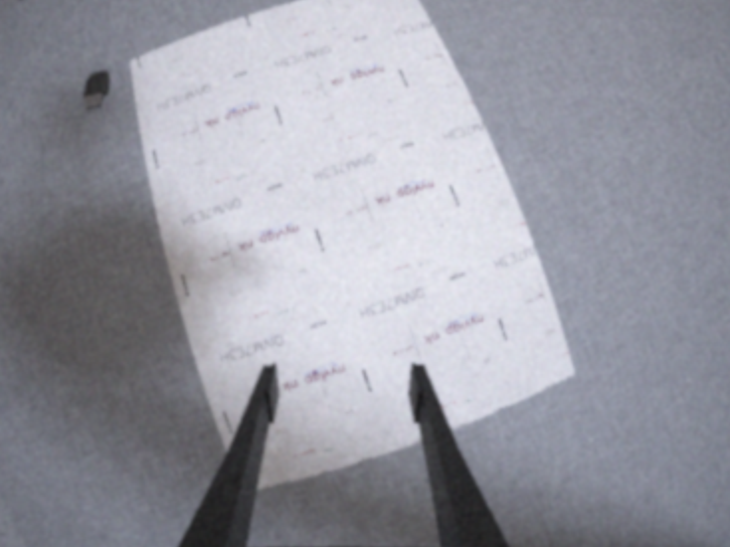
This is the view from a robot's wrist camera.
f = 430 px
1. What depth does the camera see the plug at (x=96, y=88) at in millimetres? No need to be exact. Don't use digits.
Two hundred thirty-nine millimetres
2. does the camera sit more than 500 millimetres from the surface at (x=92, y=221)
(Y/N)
N
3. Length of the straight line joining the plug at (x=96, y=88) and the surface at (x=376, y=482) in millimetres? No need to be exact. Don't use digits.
Three hundred twelve millimetres
